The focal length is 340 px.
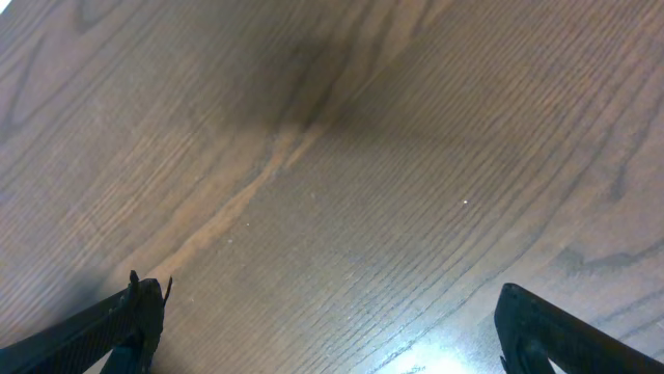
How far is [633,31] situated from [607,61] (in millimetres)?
25

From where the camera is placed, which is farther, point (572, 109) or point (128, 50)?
point (128, 50)

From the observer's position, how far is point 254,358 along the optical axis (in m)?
0.27

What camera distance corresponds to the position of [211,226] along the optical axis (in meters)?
0.29

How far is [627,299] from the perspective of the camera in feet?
0.71

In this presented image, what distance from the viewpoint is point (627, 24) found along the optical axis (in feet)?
0.75

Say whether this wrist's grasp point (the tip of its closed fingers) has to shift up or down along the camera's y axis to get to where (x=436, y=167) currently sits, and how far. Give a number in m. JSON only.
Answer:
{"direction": "up", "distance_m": 0.048}

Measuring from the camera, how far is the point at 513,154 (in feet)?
0.78

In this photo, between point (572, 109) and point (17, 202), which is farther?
point (17, 202)

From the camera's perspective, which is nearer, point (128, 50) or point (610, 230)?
point (610, 230)

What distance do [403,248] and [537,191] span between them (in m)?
0.10

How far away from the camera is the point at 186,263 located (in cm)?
29.1

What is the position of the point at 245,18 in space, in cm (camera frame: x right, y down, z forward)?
(-7.3, -14.7, 29.4)

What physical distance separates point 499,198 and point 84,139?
1.222 feet

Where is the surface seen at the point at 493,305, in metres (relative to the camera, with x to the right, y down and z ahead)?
(0.115, 0.084, 0.235)

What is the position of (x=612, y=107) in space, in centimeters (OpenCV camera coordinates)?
(19.3, -5.3, 22.7)

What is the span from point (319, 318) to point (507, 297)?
195 millimetres

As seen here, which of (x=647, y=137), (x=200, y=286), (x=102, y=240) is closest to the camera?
(x=647, y=137)

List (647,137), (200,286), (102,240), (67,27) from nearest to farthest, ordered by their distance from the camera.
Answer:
(647,137) < (200,286) < (102,240) < (67,27)

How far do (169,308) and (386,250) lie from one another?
195 mm

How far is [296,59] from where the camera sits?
0.28 metres

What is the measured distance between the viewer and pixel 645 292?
215 millimetres

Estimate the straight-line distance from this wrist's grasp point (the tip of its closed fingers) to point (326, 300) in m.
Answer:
0.18

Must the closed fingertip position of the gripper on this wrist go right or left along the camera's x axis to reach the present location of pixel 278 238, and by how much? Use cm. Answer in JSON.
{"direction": "left", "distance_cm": 4.1}

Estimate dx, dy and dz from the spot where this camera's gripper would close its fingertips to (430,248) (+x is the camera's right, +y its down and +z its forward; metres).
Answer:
(0.074, 0.012, 0.152)

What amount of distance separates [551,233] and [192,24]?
34.0 cm

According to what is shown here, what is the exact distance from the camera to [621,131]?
0.736 feet
